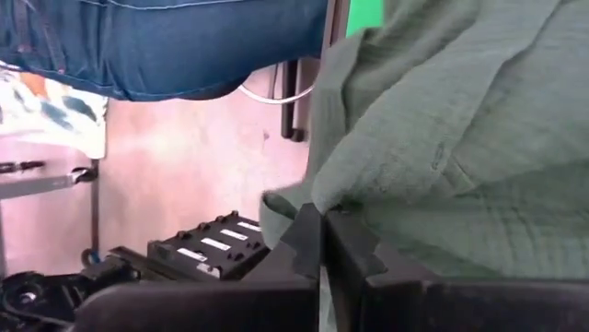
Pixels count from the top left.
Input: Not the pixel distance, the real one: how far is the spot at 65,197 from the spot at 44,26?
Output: Around 202.3 cm.
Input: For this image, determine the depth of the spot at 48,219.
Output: Around 213.9 cm.
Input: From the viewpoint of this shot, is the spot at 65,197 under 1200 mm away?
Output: No.
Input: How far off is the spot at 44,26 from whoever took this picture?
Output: Around 41.7 cm.
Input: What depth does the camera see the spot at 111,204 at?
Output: Around 180.5 cm.
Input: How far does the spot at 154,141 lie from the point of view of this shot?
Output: Around 156.9 cm.
